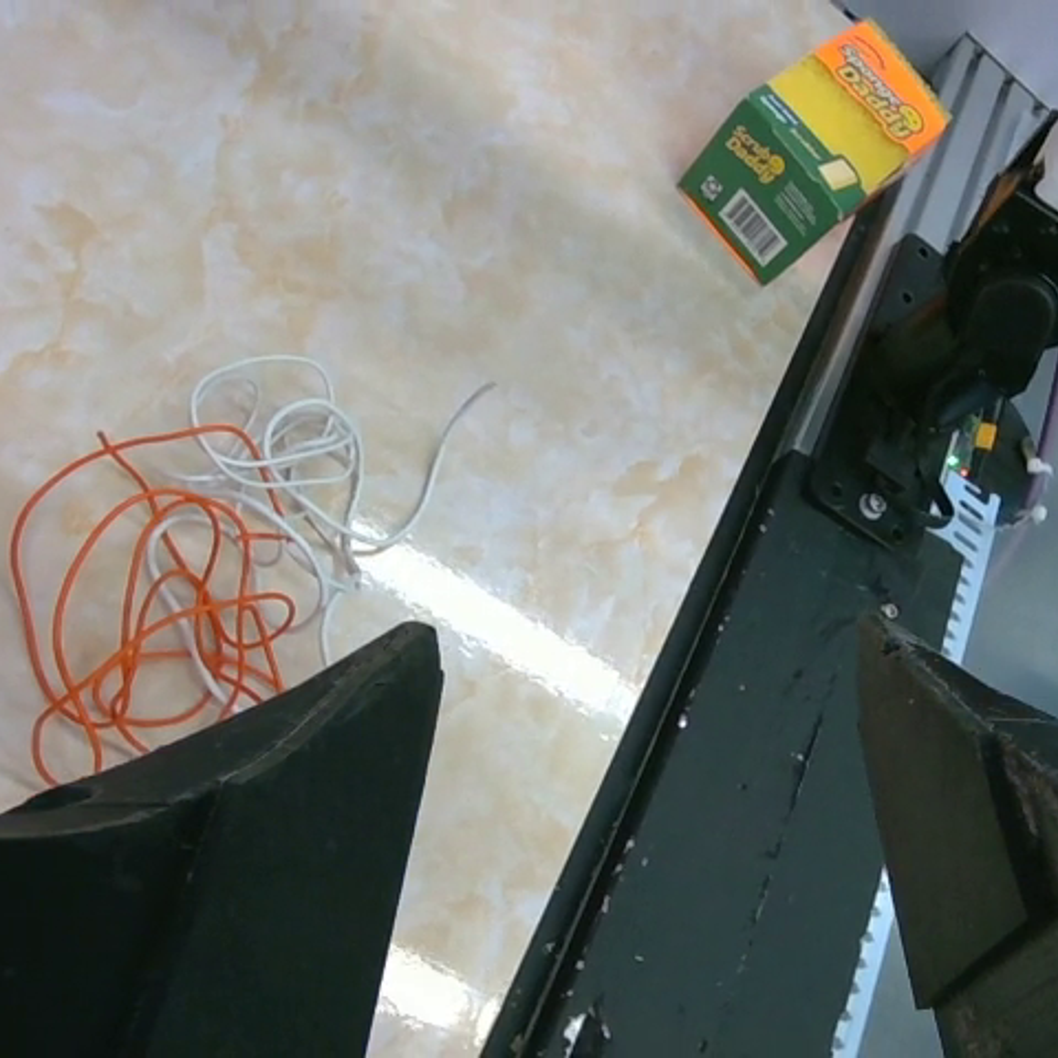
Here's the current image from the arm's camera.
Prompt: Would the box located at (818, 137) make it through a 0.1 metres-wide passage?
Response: yes

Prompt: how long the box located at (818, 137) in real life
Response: In real life, the box located at (818, 137) is about 0.134 metres long.

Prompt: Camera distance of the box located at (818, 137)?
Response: The scene depth at the box located at (818, 137) is 0.402 metres.

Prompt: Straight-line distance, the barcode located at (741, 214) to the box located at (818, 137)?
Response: The actual distance between the barcode located at (741, 214) and the box located at (818, 137) is close to 0.051 metres.

